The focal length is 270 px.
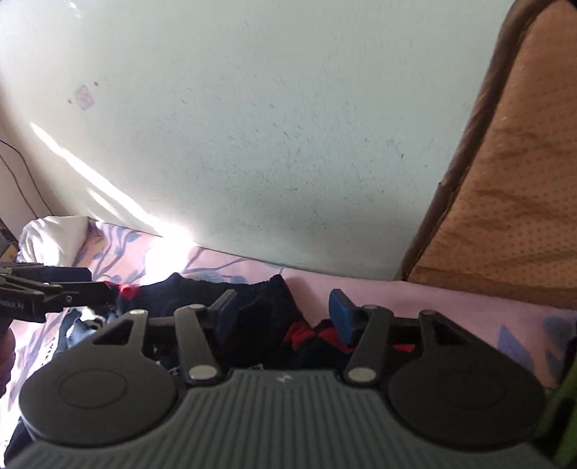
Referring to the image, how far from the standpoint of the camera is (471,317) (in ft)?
0.548

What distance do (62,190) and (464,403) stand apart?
47.8 cm

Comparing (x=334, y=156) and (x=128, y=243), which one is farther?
(x=128, y=243)

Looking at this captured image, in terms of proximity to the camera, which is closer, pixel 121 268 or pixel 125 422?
pixel 125 422

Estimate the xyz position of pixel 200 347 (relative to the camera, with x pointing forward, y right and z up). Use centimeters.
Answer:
(6.7, -2.3, -3.1)

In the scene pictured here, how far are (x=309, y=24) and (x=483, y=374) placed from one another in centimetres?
11.3

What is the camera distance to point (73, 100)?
13.9 centimetres

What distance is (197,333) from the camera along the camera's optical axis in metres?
0.074

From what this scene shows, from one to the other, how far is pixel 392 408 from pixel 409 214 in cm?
10.4

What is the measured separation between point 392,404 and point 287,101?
106 millimetres

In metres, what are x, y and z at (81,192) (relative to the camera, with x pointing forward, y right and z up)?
(0.279, -0.264, 0.052)

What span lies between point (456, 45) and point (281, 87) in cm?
6.7

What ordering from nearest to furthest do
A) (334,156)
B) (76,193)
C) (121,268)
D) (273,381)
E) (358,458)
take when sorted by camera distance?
(358,458) → (273,381) → (334,156) → (76,193) → (121,268)

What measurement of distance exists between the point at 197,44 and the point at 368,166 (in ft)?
0.299

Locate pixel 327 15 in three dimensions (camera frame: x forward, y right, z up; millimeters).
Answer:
(64, 14, 68)

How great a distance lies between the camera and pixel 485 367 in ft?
0.157

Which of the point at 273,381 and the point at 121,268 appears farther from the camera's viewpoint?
the point at 121,268

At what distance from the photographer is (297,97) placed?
3.81 inches

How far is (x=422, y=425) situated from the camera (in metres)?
0.037

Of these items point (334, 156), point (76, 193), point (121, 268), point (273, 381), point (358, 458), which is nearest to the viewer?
point (358, 458)

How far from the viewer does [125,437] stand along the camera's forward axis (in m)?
0.032

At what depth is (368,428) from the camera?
1.54 inches

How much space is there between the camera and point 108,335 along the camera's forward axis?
0.069 m
